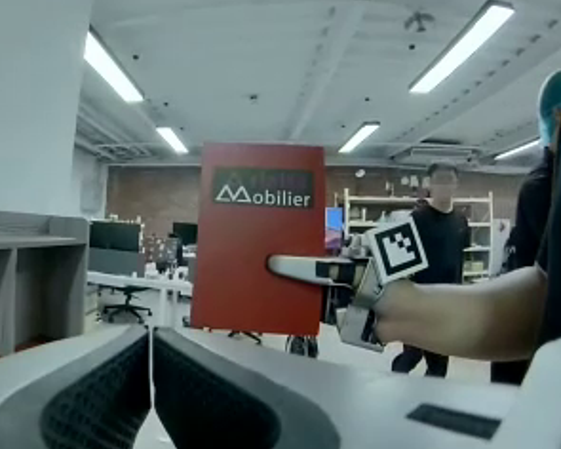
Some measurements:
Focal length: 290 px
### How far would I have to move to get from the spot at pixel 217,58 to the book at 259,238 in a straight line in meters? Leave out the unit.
2.7

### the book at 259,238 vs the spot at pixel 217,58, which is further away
spot at pixel 217,58

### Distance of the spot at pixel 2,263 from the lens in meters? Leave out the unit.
0.3

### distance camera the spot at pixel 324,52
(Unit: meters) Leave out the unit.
2.5

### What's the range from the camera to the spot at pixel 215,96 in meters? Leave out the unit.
3.3

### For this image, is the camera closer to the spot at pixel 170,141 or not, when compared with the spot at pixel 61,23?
no

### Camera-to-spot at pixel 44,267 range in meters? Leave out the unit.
0.6

